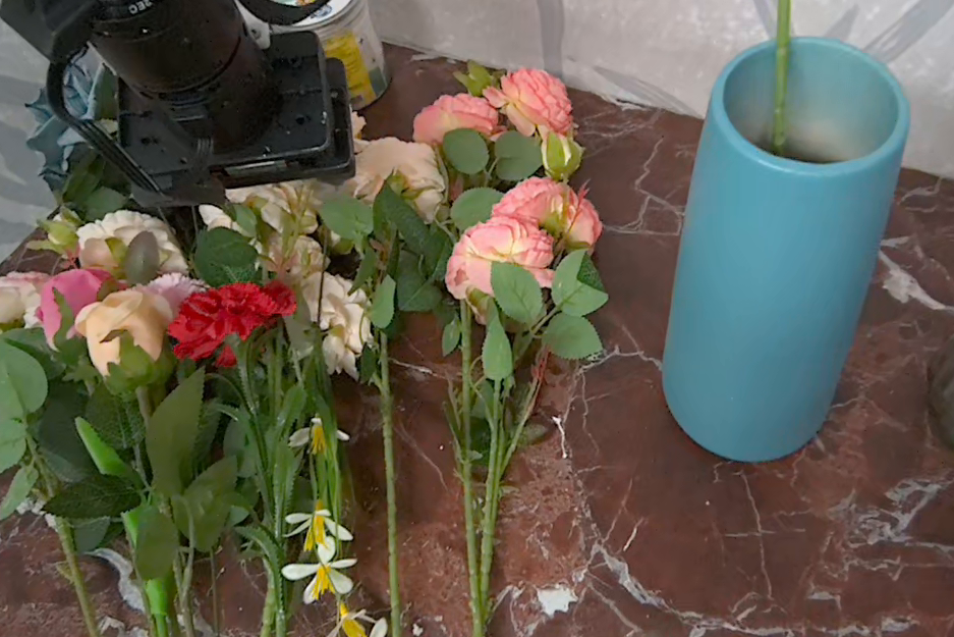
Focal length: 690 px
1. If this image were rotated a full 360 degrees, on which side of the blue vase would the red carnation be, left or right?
left
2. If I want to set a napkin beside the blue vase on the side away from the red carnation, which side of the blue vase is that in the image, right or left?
right
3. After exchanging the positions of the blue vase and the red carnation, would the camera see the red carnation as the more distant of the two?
no
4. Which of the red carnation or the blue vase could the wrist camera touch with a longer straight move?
the red carnation
